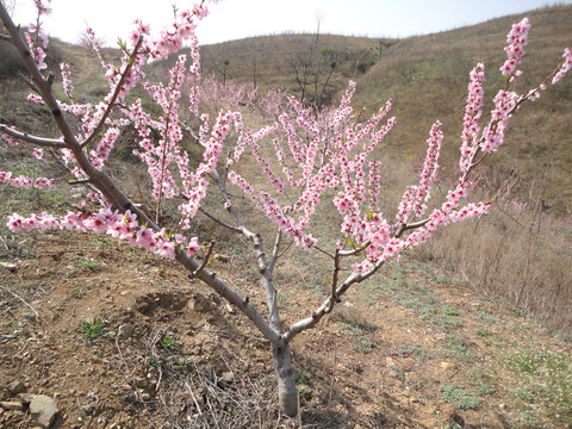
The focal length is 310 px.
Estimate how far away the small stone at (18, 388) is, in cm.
205.7
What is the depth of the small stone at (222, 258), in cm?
527.0
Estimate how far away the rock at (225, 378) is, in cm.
271.6
